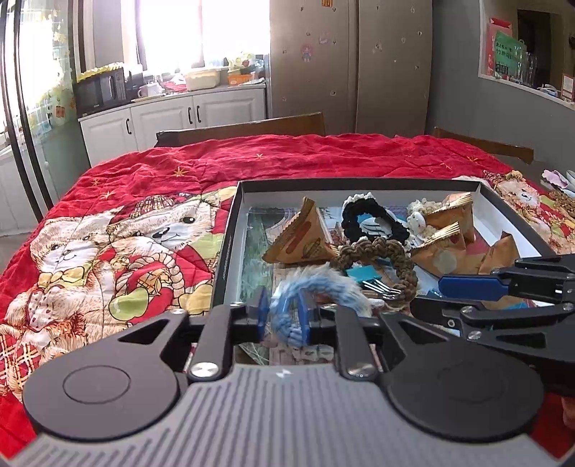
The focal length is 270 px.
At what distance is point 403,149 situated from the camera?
49.0 centimetres

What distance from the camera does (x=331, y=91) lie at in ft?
3.994

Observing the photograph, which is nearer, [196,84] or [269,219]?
[269,219]

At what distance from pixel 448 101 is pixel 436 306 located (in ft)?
4.966

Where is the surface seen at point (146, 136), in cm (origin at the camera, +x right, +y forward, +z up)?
(-92.4, 154.5, 61.4)

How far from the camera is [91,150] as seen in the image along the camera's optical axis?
153.1 centimetres

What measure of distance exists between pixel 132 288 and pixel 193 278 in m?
0.059

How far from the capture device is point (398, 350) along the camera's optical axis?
0.068 meters

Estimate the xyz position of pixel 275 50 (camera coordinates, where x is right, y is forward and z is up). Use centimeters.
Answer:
(-4.4, 107.9, 84.9)

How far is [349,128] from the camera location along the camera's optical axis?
1.332 metres

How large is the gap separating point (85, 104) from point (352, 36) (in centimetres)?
179.2

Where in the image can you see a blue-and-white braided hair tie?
(312, 287)

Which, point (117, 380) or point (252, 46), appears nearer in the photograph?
point (117, 380)

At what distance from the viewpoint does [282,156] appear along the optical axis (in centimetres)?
42.9

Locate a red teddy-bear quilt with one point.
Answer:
(118, 248)

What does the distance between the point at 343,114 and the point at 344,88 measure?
0.141 metres

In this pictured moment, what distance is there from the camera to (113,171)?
42.6 centimetres

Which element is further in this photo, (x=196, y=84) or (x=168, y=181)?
(x=196, y=84)

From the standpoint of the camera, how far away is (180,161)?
1.374 feet
